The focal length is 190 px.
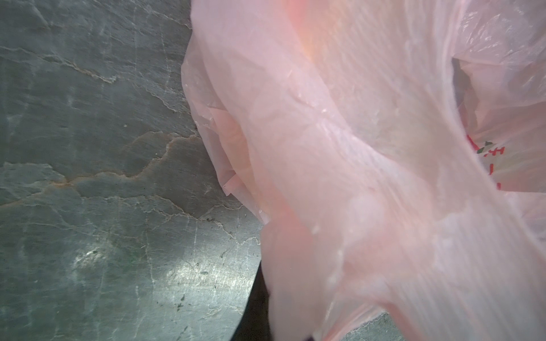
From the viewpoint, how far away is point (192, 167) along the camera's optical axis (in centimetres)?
14.7

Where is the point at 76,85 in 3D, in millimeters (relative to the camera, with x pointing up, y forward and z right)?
(45, 120, -123)

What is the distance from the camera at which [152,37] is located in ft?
0.455

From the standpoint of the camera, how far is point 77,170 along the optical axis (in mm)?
119

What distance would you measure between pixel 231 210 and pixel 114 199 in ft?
0.258

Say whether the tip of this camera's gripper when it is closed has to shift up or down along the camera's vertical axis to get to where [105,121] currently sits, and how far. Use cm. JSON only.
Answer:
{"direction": "up", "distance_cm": 7.6}

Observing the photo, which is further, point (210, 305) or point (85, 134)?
point (210, 305)

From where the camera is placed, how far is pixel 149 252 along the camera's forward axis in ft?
0.436

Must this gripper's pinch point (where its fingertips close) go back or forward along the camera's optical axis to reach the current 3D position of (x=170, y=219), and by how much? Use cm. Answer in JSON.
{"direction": "forward", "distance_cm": 4.5}

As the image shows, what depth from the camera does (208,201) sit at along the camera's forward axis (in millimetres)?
151

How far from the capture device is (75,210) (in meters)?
0.117

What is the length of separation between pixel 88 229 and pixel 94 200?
0.056ft

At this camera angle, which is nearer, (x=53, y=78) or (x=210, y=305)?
(x=53, y=78)

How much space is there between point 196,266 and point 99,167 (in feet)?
0.299

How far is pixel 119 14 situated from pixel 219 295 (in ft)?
0.668

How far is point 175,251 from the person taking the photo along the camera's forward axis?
14.0 cm

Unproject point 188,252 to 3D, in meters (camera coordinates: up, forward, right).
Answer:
(-0.063, 0.143, -0.063)

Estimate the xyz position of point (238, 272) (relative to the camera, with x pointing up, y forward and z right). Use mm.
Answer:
(-85, 158, -28)

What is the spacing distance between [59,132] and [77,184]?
0.031 meters

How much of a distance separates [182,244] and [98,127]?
9.2 centimetres

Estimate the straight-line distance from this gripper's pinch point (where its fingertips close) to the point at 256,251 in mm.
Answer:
76

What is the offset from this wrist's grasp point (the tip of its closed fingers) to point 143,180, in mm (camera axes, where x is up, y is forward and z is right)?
(39, 39, -89)

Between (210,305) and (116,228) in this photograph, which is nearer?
(116,228)

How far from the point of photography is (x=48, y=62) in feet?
0.376

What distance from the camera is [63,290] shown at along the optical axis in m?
0.114
